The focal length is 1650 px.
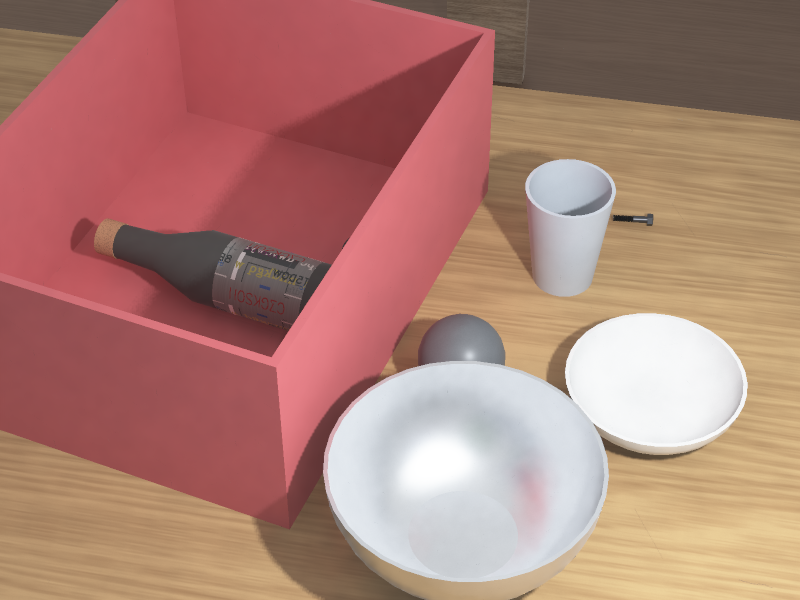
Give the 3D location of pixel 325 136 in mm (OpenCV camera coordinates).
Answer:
(-66, -145, 1467)

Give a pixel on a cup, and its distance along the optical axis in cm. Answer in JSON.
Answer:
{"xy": [563, 236], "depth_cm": 129.1}

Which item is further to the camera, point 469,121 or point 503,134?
point 503,134

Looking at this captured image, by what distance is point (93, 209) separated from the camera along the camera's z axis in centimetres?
139.9

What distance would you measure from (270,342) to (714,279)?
370 millimetres

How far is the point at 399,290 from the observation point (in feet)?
4.176

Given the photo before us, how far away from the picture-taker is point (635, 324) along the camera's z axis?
4.203ft

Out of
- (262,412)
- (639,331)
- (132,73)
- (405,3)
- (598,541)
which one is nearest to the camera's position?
(262,412)

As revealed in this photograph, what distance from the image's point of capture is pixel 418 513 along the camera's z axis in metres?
1.185

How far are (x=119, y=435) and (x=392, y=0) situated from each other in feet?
7.081

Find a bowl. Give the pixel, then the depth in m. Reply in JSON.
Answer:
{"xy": [465, 480], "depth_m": 1.204}

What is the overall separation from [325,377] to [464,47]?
33.1cm

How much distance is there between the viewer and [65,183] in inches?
52.83

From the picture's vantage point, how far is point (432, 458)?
1.206 metres

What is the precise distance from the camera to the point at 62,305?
1.110 metres

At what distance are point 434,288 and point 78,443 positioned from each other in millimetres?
321

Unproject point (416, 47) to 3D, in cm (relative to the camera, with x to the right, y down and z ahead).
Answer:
(1.4, -20.8, 135.8)

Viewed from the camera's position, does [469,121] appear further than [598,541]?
Yes

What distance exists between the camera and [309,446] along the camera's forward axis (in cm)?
117.0
